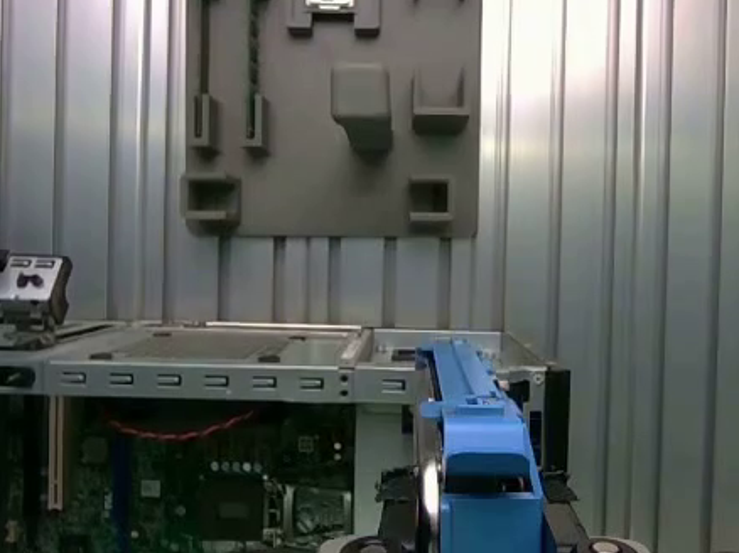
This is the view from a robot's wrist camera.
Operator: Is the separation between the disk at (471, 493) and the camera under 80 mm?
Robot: no
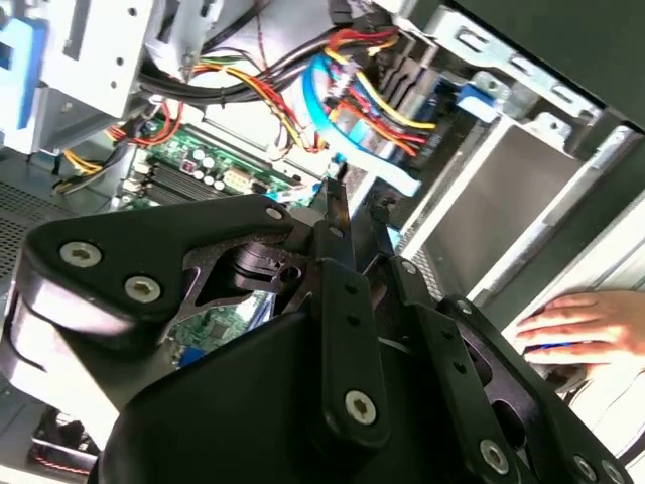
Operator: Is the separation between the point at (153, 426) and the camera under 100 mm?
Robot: yes
